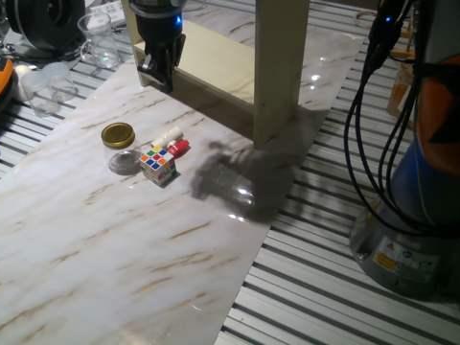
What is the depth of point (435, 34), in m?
0.482
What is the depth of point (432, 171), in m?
0.535
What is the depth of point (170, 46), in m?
0.767
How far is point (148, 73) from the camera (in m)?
0.736
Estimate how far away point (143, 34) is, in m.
0.715
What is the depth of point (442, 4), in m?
0.467
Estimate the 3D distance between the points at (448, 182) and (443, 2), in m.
0.207
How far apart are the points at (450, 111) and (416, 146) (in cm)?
6.4
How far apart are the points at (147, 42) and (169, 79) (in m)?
0.109
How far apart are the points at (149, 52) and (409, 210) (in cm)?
48.7
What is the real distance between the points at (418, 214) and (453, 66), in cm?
26.6
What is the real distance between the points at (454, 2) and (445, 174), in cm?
19.4
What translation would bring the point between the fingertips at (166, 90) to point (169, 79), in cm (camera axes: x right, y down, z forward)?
0.8, -1.8, -1.9
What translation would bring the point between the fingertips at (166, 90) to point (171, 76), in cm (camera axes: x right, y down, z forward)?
1.2, -2.2, -2.6
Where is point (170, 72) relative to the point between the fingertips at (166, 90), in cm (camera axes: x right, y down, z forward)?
1.1, -2.8, -2.9
